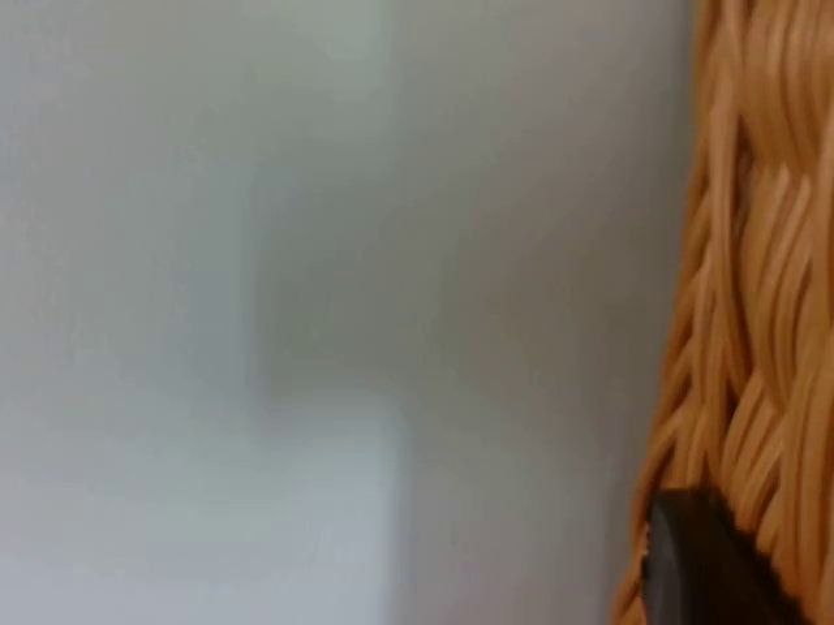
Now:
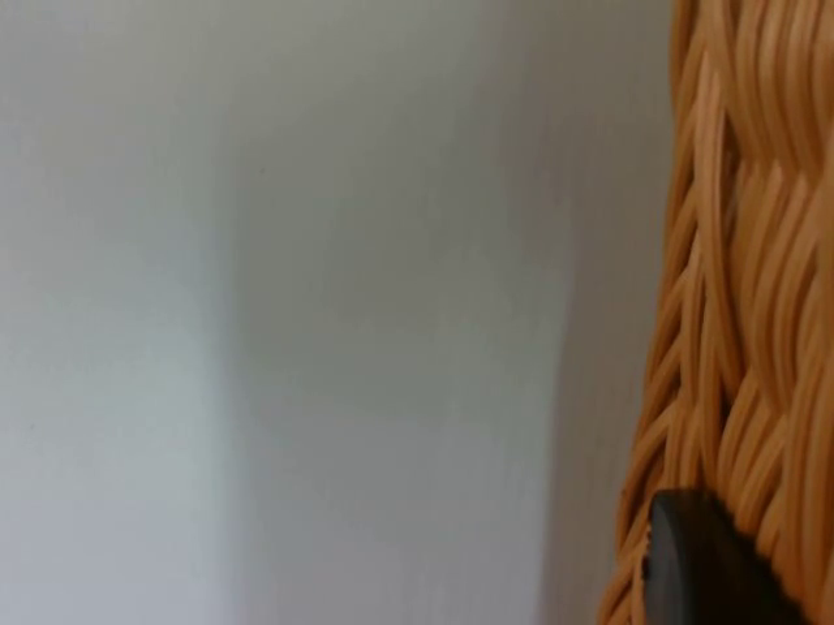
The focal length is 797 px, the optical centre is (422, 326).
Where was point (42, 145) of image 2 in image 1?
out of view
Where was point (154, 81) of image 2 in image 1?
out of view
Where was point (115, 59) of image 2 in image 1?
out of view
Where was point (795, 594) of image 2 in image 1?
on the gripper
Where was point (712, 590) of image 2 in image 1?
on the gripper
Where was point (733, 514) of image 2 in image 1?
on the gripper
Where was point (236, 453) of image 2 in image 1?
out of view
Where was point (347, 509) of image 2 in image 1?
out of view
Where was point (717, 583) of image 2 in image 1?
on the gripper
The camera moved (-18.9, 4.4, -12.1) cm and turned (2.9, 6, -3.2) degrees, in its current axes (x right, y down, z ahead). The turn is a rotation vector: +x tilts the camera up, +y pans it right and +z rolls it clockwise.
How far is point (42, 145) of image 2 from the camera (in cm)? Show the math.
Same point in image 1: out of view, so can't triangulate
Depth by eye ≈ 13.7 cm
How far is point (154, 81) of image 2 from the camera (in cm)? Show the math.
Same point in image 1: out of view, so can't triangulate
Depth by eye ≈ 14.2 cm
